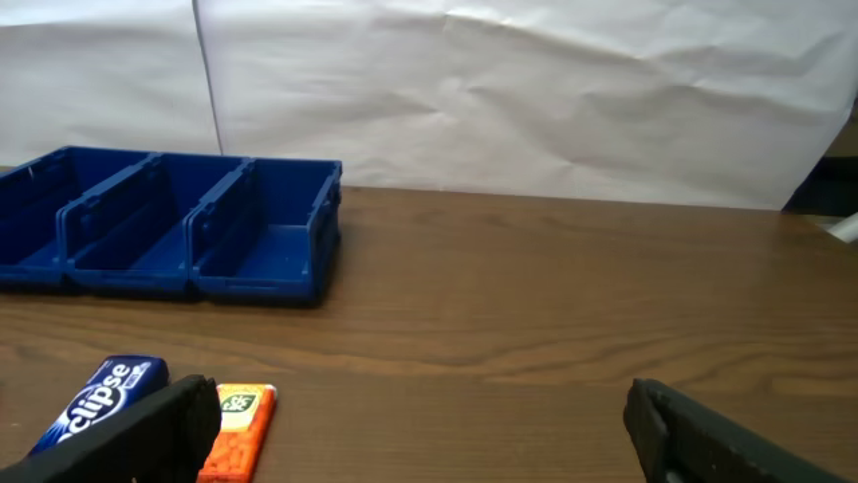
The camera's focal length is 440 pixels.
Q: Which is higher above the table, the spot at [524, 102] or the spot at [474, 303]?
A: The spot at [524, 102]
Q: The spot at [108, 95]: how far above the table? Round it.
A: 11 cm
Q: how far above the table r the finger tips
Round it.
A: 17 cm
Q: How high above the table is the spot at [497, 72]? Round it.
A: 17 cm
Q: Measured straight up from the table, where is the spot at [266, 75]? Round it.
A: 15 cm
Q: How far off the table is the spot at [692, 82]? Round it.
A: 17 cm
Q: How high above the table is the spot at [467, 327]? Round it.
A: 0 cm
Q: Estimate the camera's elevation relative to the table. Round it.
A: 25 cm
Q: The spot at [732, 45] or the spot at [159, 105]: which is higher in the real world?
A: The spot at [732, 45]
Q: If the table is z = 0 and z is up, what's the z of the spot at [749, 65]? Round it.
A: 19 cm
